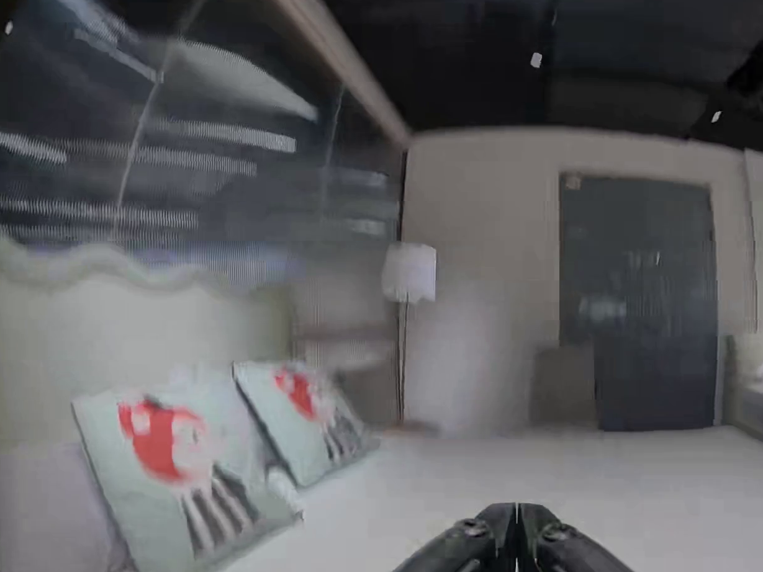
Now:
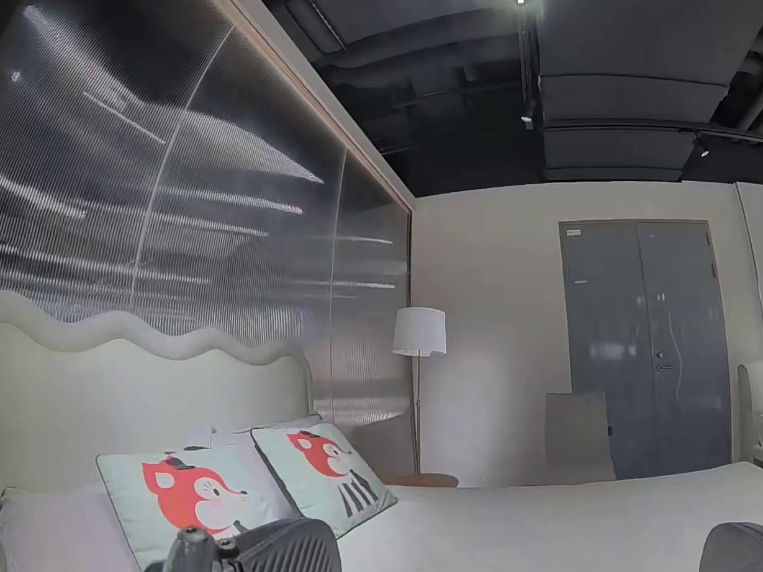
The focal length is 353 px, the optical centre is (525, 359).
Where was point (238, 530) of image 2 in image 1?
[217, 476]
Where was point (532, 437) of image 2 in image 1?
[517, 387]
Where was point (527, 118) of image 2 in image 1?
[537, 56]
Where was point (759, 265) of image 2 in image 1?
[758, 236]
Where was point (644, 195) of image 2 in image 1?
[648, 153]
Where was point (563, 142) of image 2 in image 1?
[571, 87]
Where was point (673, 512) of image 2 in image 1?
[659, 471]
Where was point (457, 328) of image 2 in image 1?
[447, 273]
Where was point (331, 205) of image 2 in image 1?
[325, 140]
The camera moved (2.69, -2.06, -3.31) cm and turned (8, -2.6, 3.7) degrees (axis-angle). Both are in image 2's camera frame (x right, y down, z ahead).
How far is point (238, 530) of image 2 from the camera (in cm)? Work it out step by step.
Same point in image 1: (217, 476)
Lens distortion: too large to triangulate
Estimated depth ≈ 51.3 cm
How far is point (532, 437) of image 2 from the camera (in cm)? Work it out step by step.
Same point in image 1: (517, 387)
Lens distortion: small
Without the rotation = (517, 387) rotated by (-8, 2.6, -3.7) degrees = (537, 437)
Parallax in x = 537 - 532 = 5 px, too small to triangulate
Estimated depth ≈ 293.0 cm
